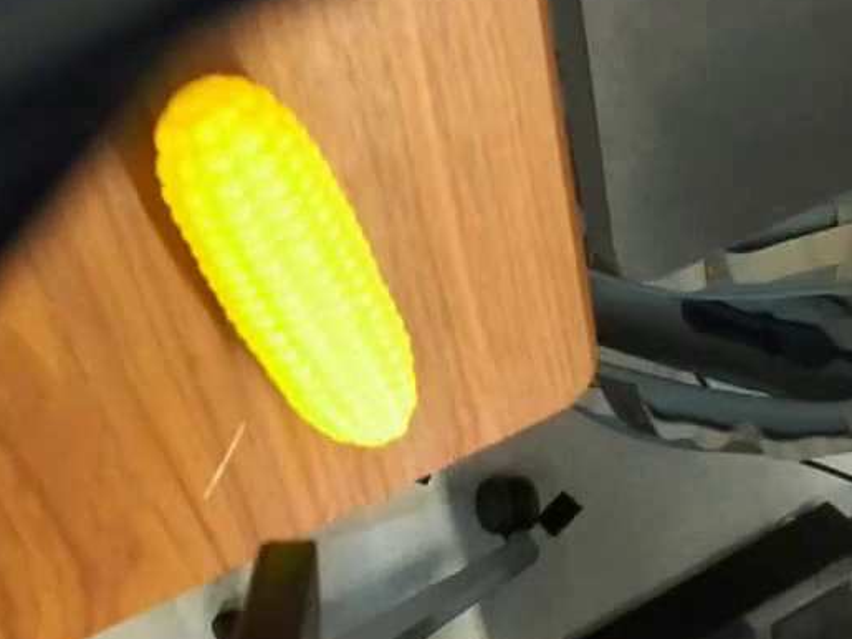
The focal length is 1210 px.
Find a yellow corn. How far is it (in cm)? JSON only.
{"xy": [253, 196], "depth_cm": 23.3}
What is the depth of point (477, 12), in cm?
25.8
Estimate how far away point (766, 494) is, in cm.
163.9
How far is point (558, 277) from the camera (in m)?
0.302
